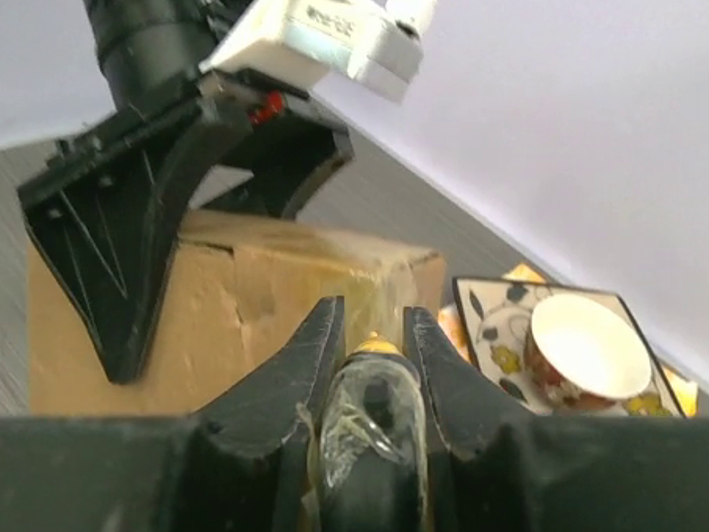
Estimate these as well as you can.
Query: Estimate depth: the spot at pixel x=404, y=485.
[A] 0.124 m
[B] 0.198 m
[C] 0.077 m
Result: C
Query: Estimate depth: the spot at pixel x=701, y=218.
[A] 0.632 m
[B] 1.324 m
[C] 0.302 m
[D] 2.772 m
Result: A
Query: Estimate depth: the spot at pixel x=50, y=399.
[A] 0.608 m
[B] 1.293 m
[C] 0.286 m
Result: C
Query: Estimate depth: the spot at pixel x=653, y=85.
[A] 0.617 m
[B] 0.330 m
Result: A
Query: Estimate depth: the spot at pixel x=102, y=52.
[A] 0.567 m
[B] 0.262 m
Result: B
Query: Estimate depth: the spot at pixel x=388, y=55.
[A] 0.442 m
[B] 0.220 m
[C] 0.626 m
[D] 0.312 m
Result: B
